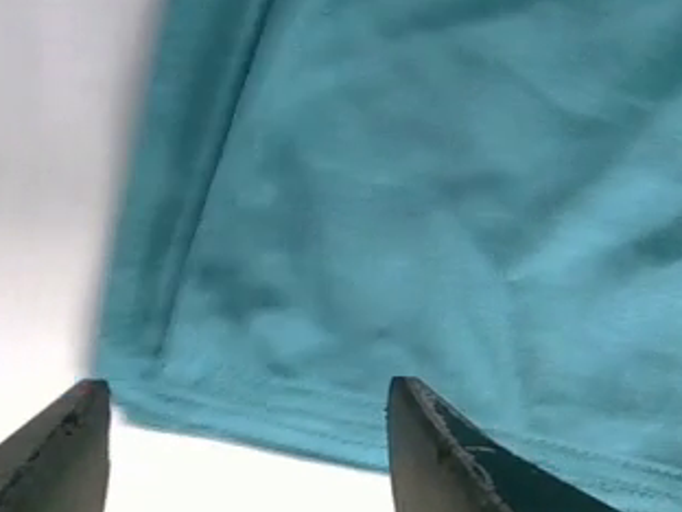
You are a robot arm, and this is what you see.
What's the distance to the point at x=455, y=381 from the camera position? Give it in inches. 8.3 inches
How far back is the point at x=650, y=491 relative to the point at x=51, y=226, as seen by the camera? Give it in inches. 2.0 inches
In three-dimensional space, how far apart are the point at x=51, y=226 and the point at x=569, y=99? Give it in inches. 4.5 inches
